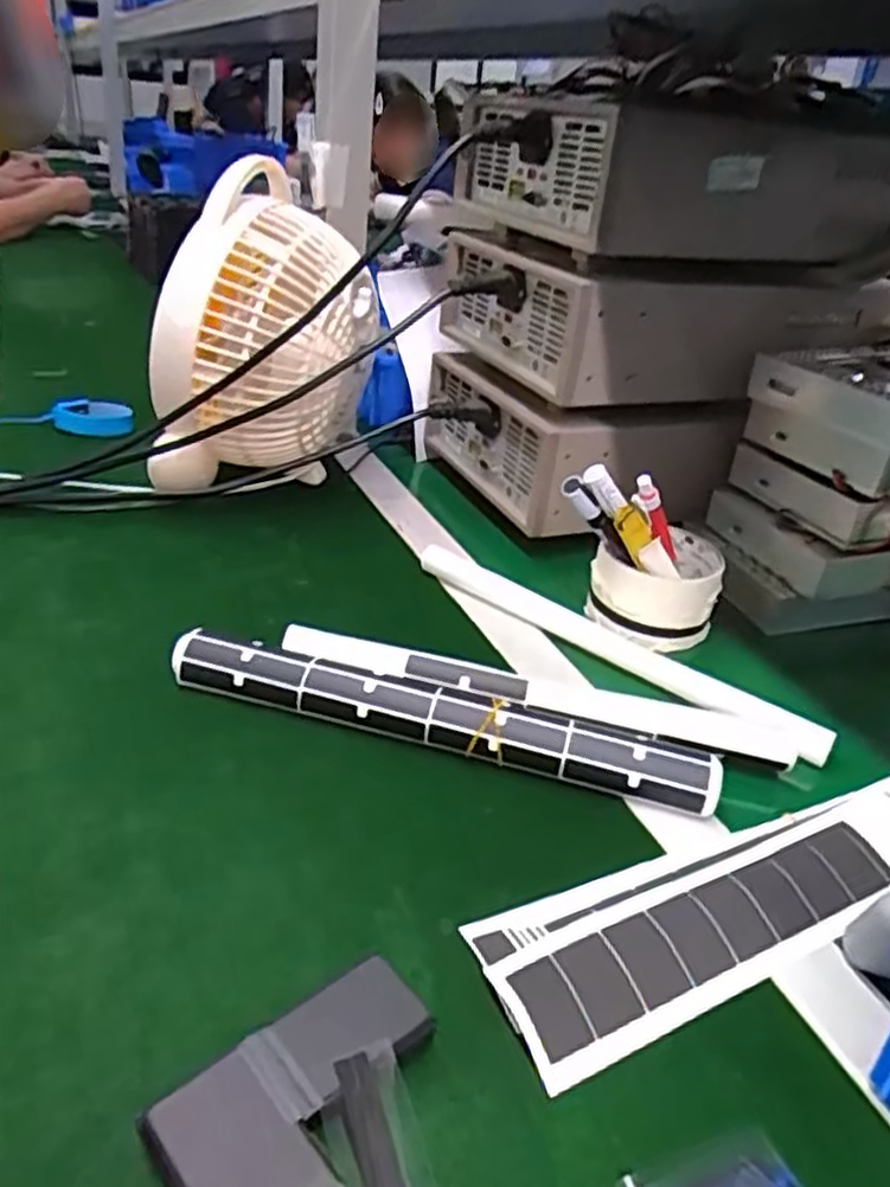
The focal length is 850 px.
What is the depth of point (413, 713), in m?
0.447
